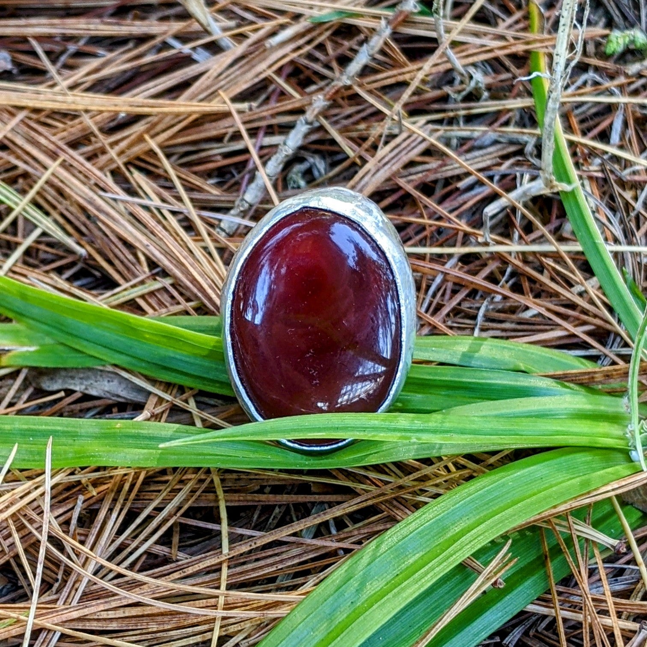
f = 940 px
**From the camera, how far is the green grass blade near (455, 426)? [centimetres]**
10.8

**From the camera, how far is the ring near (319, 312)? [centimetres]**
10.8

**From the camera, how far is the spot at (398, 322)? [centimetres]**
11.1

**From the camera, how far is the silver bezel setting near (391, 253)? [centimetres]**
11.2

